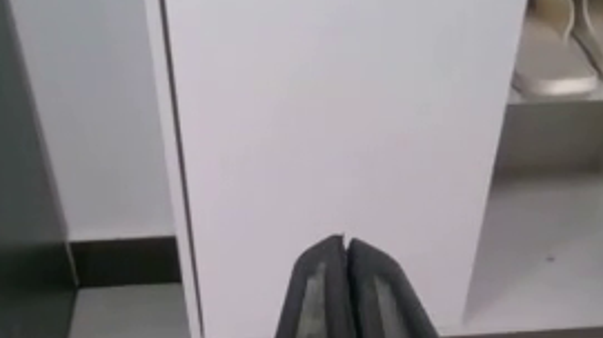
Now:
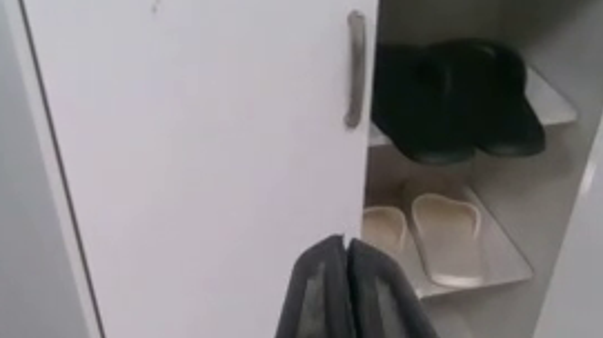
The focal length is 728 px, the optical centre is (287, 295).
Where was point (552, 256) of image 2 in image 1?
out of view
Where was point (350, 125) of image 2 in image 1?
out of view
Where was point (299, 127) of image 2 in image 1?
out of view
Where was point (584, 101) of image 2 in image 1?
out of view
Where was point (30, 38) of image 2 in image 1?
out of view
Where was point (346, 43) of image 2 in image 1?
out of view
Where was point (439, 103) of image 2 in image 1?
out of view
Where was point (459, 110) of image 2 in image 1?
out of view
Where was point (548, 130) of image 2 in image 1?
out of view
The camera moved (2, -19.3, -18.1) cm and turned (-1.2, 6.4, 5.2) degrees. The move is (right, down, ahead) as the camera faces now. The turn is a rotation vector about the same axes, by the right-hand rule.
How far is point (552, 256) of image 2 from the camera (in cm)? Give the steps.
Same point in image 1: out of view, so can't triangulate
Estimated depth ≈ 76.0 cm
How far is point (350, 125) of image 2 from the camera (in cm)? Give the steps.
Same point in image 1: out of view, so can't triangulate
Estimated depth ≈ 56.6 cm
